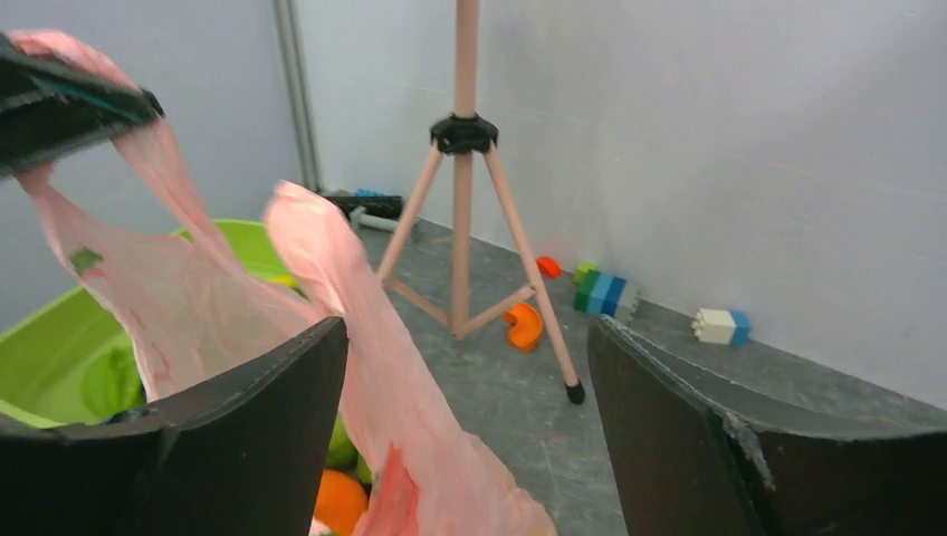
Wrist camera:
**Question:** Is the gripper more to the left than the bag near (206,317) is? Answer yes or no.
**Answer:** No

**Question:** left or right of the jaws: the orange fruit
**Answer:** Left

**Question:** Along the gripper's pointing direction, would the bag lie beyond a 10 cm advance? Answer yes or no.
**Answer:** No

